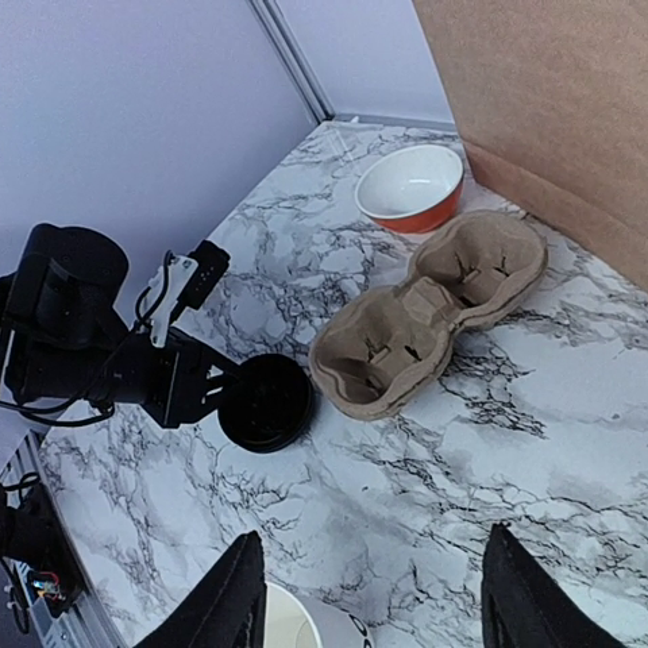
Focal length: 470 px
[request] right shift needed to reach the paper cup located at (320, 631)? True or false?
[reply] False
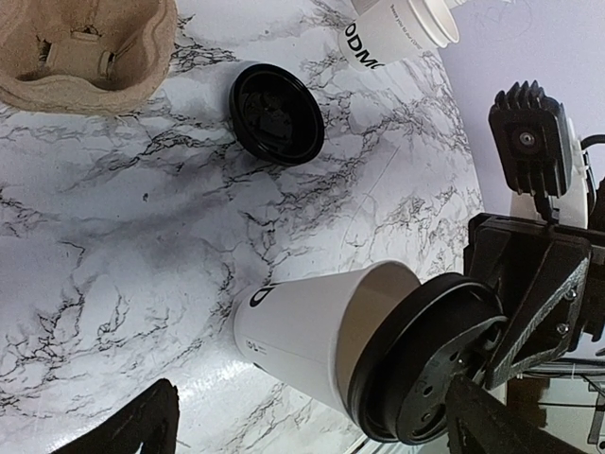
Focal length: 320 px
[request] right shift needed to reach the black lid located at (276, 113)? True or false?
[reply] False
